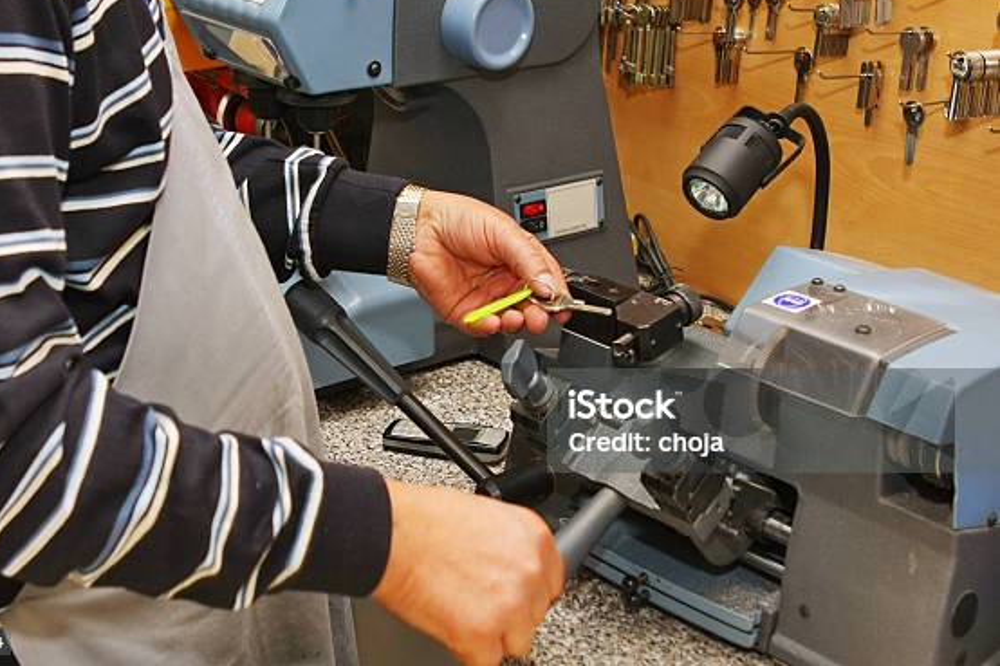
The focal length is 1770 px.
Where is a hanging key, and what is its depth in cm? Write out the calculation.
Location: (869, 89)
Opposite edges: (865, 125), (872, 60)
Size in the image = √((872 − 865)² + (125 − 60)²) = 65 px
True size ≈ 5.8 cm
Depth = focal length × true size / size in the image = 1770 × 5.8 / 65 = 157.9 cm
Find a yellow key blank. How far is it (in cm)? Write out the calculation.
Location: (499, 305)
Opposite edges: (464, 322), (531, 289)
Size in the image = √((531 − 464)² + (322 − 289)²) = 75 px
True size ≈ 5.2 cm
Depth = focal length × true size / size in the image = 1770 × 5.2 / 75 = 122.7 cm
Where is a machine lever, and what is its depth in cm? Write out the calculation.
Location: (374, 370)
Opposite edges: (291, 287), (488, 486)
Size in the image = √((488 − 291)² + (486 − 287)²) = 280 px
True size ≈ 23.2 cm
Depth = focal length × true size / size in the image = 1770 × 23.2 / 280 = 146.7 cm
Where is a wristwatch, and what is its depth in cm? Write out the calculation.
Location: (403, 233)
Opposite edges: (396, 282), (410, 183)
Size in the image = √((410 − 396)² + (282 − 183)²) = 100 px
True size ≈ 7.1 cm
Depth = focal length × true size / size in the image = 1770 × 7.1 / 100 = 125.7 cm
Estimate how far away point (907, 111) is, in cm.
154.7
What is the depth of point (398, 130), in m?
1.688
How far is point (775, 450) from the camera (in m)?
1.221
